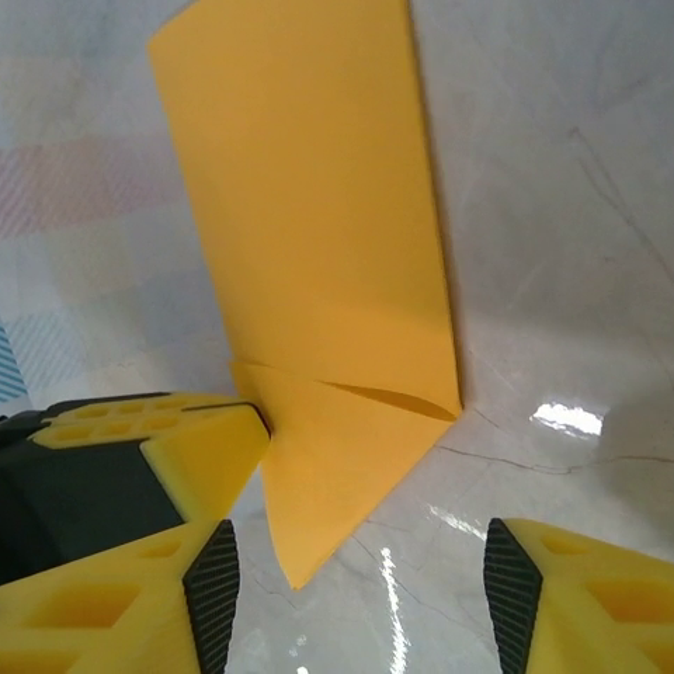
Relative to the gripper's fingertips, the orange-yellow paper sheet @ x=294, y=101 is positioned 0.6 inches left, 2.6 inches up and 2.5 inches forward.
